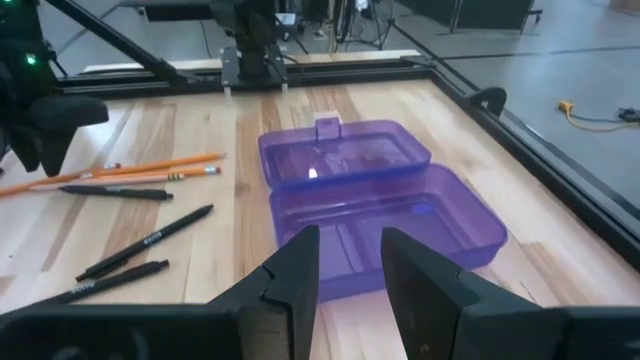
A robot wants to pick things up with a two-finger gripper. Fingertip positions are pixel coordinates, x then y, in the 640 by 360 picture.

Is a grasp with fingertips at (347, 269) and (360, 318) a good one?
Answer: Yes

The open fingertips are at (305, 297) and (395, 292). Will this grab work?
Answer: Yes

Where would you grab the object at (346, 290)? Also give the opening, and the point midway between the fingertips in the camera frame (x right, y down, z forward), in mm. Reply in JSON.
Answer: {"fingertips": [[305, 300], [393, 285]], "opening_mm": 82, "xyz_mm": [25, 100, 295]}

